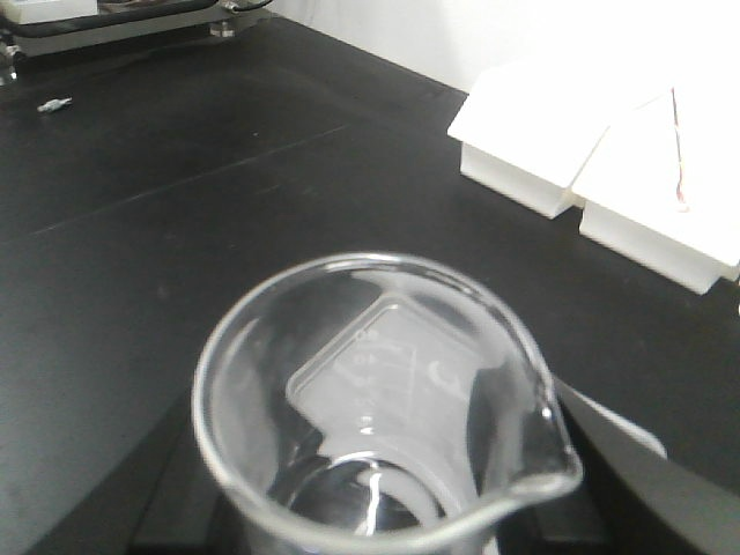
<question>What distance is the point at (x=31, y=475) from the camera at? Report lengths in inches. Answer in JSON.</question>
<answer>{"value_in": 14.3}</answer>
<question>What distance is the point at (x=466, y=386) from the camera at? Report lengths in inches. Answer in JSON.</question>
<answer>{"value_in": 4.4}</answer>
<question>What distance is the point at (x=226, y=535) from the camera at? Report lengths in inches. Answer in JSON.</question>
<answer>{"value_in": 3.0}</answer>
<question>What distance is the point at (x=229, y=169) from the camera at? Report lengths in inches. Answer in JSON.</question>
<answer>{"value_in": 26.8}</answer>
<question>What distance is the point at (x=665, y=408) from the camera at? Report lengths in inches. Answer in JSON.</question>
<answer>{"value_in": 16.9}</answer>
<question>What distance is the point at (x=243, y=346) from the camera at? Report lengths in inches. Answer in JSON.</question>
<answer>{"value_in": 4.1}</answer>
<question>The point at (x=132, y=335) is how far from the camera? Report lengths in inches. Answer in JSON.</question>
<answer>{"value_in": 18.0}</answer>
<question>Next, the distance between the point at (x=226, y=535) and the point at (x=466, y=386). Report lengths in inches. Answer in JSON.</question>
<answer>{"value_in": 2.1}</answer>
